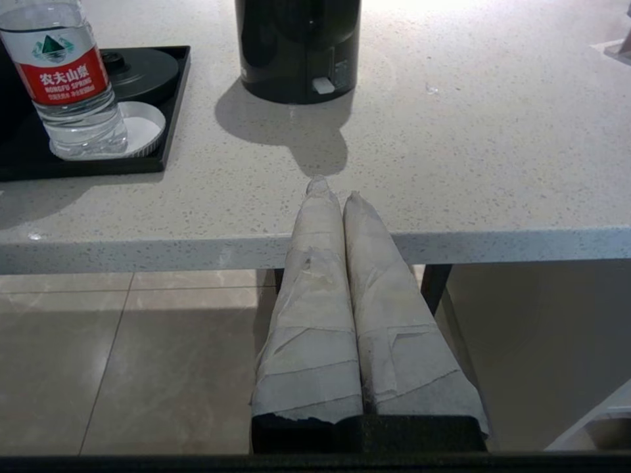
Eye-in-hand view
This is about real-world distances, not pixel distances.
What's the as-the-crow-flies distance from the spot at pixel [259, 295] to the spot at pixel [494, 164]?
Approx. 1.046 metres.

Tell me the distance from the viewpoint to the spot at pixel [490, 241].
Approx. 0.297 metres.

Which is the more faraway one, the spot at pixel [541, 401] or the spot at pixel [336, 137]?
The spot at pixel [541, 401].

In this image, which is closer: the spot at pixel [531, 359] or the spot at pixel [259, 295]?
The spot at pixel [531, 359].

